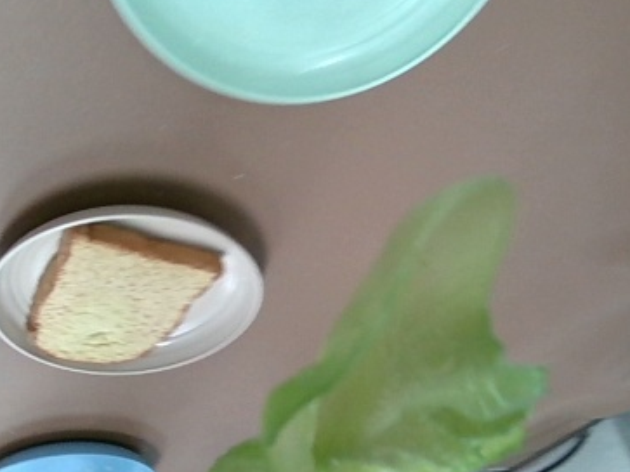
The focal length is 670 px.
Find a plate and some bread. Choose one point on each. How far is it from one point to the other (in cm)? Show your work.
Plate: at (276, 4), depth ≈ 34.1 cm
Bread: at (118, 287), depth ≈ 48.1 cm
Gap across the image ≈ 17.9 cm
Depth gap = 48.1 − 34.1 = 14.0 cm
Distance = √(gap across the image² + depth gap²) = √(17.9² + 14.0²) = 22.7 cm
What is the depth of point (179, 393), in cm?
68.7
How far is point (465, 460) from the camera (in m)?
0.15
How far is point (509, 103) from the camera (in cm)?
43.6
